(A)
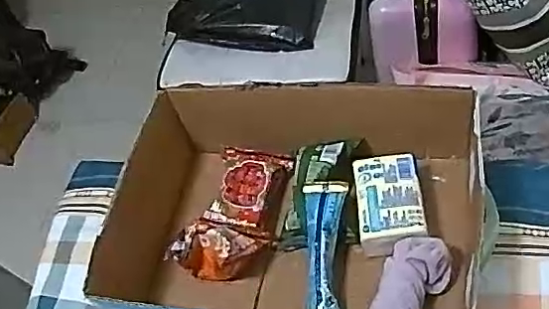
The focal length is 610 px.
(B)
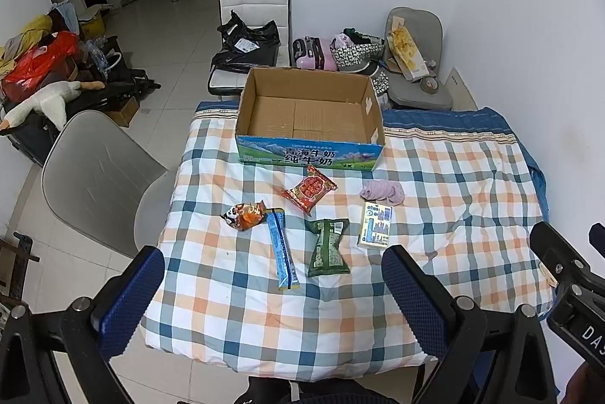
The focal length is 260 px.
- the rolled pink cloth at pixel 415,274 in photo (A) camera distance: 540 millimeters.
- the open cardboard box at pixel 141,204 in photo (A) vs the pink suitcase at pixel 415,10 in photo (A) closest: The open cardboard box.
